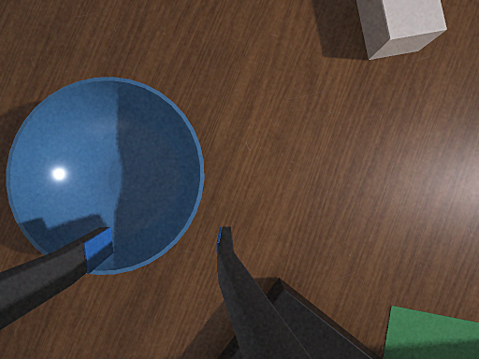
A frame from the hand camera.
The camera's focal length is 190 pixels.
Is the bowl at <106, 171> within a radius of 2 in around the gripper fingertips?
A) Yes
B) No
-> B
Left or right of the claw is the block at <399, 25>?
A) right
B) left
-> A
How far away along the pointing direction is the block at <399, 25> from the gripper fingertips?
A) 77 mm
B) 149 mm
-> A
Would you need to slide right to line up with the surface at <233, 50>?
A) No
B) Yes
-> B
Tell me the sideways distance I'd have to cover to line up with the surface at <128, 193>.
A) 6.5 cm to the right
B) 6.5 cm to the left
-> B
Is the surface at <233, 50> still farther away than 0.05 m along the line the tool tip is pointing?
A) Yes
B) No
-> A
